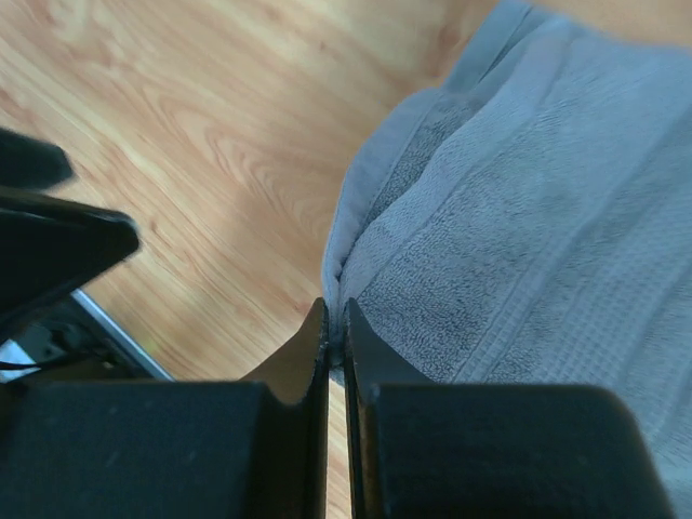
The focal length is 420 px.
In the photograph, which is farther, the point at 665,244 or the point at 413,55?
the point at 413,55

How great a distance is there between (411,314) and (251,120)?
16.0cm

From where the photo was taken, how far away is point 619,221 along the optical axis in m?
0.187

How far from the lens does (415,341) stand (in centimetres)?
18.3

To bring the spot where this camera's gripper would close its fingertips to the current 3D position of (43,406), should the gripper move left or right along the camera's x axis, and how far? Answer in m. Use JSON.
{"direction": "left", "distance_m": 0.023}

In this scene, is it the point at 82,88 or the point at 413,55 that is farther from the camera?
the point at 82,88

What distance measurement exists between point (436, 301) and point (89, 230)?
0.441 ft

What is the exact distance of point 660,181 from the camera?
184mm

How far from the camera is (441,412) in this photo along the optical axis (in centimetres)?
3.3

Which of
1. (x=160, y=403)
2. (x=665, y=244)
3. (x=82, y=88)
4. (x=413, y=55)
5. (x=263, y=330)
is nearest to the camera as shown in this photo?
(x=160, y=403)

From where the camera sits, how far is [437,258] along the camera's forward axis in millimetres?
183

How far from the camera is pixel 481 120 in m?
0.187

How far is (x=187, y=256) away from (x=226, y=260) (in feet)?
0.106

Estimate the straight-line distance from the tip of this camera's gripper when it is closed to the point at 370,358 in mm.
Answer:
55

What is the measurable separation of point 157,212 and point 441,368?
222 millimetres

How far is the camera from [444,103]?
0.656 ft

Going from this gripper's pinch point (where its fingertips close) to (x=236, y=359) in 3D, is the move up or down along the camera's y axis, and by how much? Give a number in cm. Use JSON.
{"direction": "down", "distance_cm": 5.0}

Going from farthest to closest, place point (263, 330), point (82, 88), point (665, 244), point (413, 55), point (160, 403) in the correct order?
point (82, 88)
point (263, 330)
point (413, 55)
point (665, 244)
point (160, 403)

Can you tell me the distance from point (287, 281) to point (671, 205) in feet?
0.666

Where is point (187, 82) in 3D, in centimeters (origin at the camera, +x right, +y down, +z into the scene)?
(-10.0, -11.4, 27.2)

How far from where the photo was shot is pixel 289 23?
24.3 centimetres

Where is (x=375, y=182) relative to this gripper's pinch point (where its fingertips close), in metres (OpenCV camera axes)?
(0.017, -0.055, 0.043)

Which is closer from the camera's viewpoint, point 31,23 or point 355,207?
point 355,207

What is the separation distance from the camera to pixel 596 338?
18.4 centimetres

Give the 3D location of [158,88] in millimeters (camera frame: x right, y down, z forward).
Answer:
(-123, -114, 280)

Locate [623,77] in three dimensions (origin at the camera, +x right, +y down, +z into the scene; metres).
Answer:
(0.126, -0.081, 0.185)

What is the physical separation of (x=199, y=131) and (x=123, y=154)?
0.222 feet
